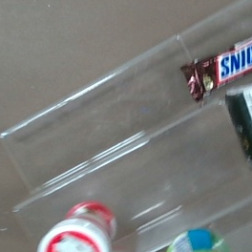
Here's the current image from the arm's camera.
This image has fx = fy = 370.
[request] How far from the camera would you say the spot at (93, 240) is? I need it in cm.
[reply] Around 27.4 cm
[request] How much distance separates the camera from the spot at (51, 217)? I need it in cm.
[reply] Around 45.2 cm
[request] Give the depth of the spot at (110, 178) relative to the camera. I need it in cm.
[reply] Around 44.4 cm
